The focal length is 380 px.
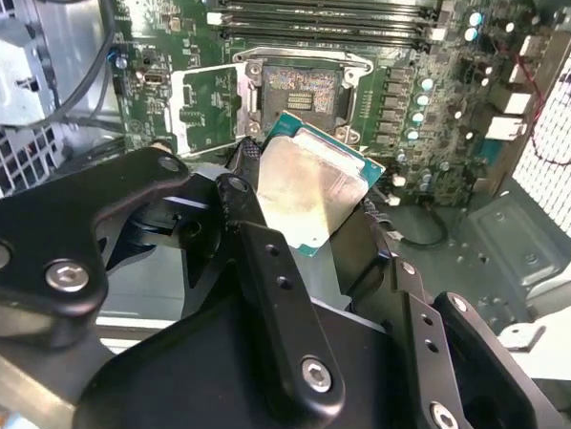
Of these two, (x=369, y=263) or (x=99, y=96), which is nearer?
(x=369, y=263)

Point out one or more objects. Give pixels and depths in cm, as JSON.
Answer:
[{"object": "cpu cover", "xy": [204, 112], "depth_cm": 29.8}]

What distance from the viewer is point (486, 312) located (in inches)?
9.68

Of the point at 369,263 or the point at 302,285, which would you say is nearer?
the point at 302,285

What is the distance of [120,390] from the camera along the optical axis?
5.3cm

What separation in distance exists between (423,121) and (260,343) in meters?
0.28

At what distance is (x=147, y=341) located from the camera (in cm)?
6.3

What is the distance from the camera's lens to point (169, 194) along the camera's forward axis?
9.8 cm

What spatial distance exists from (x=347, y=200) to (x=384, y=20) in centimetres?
17.4

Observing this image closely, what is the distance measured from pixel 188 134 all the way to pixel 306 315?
265 millimetres

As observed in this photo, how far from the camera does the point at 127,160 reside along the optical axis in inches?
3.70

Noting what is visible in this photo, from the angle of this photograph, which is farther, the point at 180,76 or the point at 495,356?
the point at 180,76

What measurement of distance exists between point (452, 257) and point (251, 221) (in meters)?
0.24

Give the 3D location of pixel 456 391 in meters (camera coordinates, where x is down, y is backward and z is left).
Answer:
(0.035, -0.075, -0.034)

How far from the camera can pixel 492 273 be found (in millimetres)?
261

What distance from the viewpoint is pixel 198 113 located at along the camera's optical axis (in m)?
0.30

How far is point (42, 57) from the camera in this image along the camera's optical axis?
284mm

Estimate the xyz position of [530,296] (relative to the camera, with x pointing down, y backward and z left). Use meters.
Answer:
(0.049, -0.227, -0.146)
